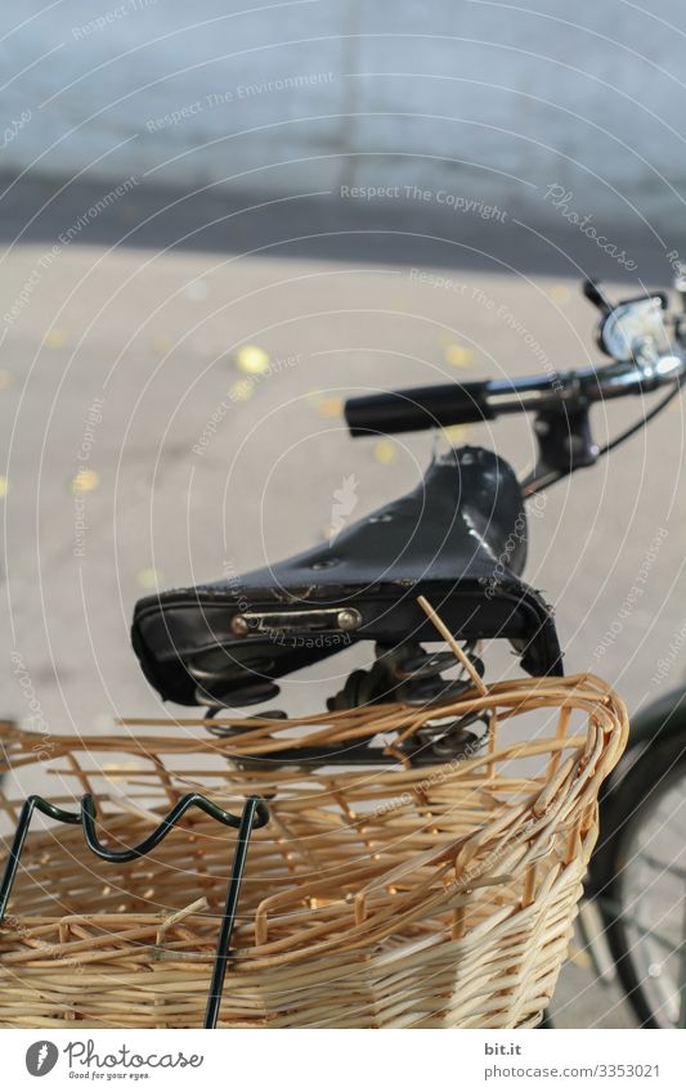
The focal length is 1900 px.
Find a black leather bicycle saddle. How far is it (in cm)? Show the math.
Pixel: (361, 591)
Endpoints: (140, 660), (523, 540)
Apparent span = √((523 − 140)² + (660 − 540)²) = 401 px
Physical span ≈ 24.7 cm
Depth = focal length × physical span ÷ apparent span = 1900 × 24.7 ÷ 401 = 117.0 cm
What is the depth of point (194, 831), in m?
1.265
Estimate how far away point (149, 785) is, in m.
1.262
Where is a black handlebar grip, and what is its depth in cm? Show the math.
Pixel: (418, 408)
Endpoints: (345, 417), (487, 400)
Apparent span = √((487 − 345)² + (417 − 400)²) = 143 px
Physical span ≈ 9.3 cm
Depth = focal length × physical span ÷ apparent span = 1900 × 9.3 ÷ 143 = 123.6 cm
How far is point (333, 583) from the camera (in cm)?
116.3
